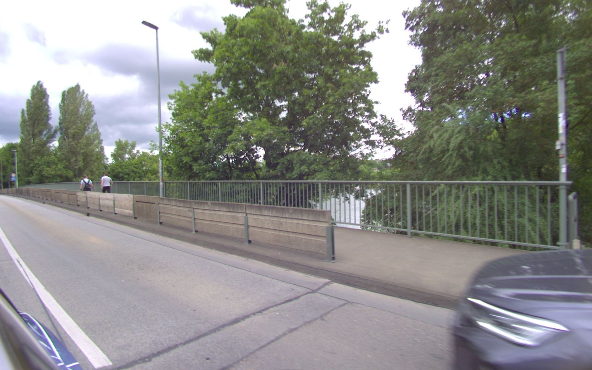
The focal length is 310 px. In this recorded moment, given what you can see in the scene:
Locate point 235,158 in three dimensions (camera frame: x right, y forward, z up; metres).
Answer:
(-3.04, 16.61, 1.33)

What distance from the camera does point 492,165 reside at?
305 inches

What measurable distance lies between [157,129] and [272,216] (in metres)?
10.3

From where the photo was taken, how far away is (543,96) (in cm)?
708

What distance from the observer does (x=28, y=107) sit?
250ft

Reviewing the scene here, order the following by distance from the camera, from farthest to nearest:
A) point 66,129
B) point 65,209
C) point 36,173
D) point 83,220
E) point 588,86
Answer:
1. point 66,129
2. point 36,173
3. point 65,209
4. point 83,220
5. point 588,86

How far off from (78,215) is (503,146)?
1592 centimetres

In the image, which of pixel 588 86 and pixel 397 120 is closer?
pixel 588 86

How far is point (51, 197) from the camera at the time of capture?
72.3ft

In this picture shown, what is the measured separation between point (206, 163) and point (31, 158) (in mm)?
88762

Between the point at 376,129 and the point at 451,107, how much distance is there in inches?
110

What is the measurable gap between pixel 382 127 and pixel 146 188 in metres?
12.6

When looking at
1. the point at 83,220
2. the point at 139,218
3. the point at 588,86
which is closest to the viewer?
the point at 588,86

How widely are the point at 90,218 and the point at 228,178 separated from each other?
18.1 ft

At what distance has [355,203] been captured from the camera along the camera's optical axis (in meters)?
7.54

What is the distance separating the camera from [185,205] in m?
8.10

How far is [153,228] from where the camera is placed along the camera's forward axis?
8693mm

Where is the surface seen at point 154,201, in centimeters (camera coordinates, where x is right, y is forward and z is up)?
(-421, 949, -53)

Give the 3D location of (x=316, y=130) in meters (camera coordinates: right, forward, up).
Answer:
(1.01, 12.22, 2.05)

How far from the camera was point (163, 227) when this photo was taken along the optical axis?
8.51 m

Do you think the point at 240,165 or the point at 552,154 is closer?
the point at 552,154

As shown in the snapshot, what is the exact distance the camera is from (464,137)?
751cm

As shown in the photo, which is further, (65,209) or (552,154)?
(65,209)
